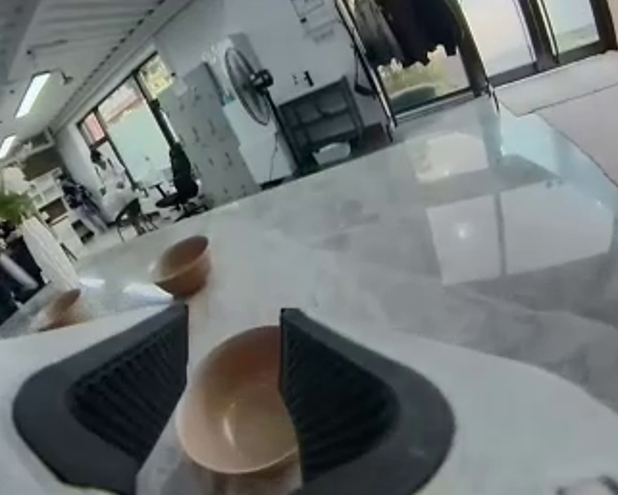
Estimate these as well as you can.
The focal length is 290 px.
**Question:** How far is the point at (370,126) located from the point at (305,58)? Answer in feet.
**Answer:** 3.3

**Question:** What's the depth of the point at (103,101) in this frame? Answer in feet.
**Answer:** 12.6

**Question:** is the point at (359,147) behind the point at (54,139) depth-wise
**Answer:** no

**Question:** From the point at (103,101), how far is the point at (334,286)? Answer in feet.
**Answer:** 18.4

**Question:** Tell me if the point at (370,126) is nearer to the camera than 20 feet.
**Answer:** yes

